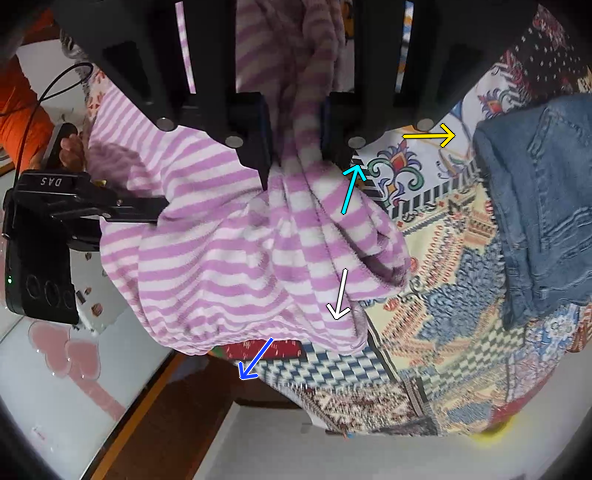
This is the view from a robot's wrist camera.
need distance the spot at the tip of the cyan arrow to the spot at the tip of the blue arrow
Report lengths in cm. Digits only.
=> 194.5
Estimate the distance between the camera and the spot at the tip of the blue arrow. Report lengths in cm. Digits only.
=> 161.1
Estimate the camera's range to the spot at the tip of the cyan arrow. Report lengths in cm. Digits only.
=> 16.8
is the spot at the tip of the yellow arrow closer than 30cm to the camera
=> yes
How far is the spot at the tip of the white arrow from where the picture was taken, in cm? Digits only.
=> 10.4
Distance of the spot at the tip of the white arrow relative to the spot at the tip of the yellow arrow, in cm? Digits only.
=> 16.0
